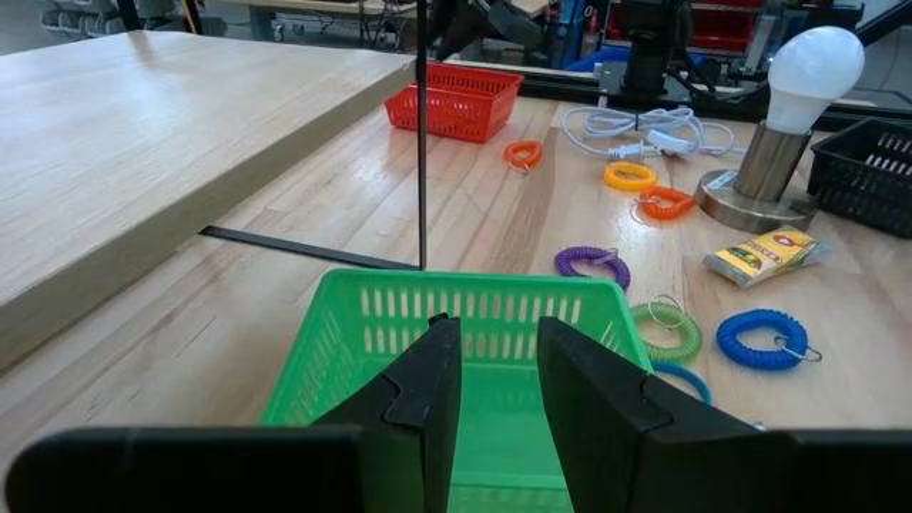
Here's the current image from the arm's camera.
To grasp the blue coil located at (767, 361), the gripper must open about 5.5 centimetres.
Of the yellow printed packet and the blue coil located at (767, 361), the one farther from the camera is the yellow printed packet.
